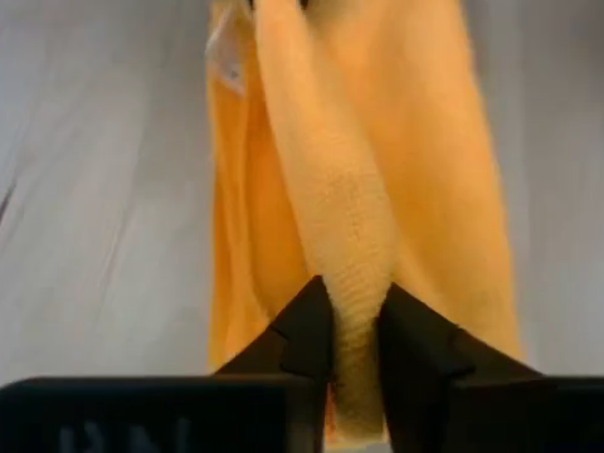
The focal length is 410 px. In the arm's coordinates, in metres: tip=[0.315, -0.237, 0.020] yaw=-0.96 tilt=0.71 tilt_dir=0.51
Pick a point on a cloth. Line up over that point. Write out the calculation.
Cloth: at (357, 199)
Where the gripper would land: (346, 301)
Offset right in the picture ≈ 0.000 m
Offset up in the picture ≈ 0.019 m
Picture right, in the arm's axes = (cos(yaw), sin(yaw)) = (cos(-0.96), sin(-0.96)) = (0.574, -0.819)
Picture up, in the arm's axes = (-sin(yaw), cos(yaw)) = (0.819, 0.574)
Move = offset right × picture right + offset up × picture up = 0.000 × (0.574, -0.819) + 0.019 × (0.819, 0.574) = (0.016, 0.011) m
Target = tip + move = (0.315, -0.237) + (0.016, 0.011) = (0.331, -0.226) m
Length of the move = √(0.016² + 0.011²) = 0.019 m
Lined up before the move (within 0.02 m)? 0.019 < 0.02, so yes
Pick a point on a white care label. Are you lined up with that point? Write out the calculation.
White care label: at (223, 55)
Where the gripper would land: (346, 301)
Offset right in the picture ≈ -0.039 m
Offset up in the picture ≈ 0.084 m
Picture right, in the arm's axes = (cos(yaw), sin(yaw)) = (cos(-0.96), sin(-0.96)) = (0.574, -0.819)
Picture up, in the arm's axes = (-sin(yaw), cos(yaw)) = (0.819, 0.574)
Move = offset right × picture right + offset up × picture up = -0.039 × (0.574, -0.819) + 0.084 × (0.819, 0.574) = (0.046, 0.080) m
Target = tip + move = (0.315, -0.237) + (0.046, 0.080) = (0.361, -0.157) m
Length of the move = √(0.046² + 0.080²) = 0.092 m
Lined up (within 0.02 m)? 0.092 ≥ 0.02, so no
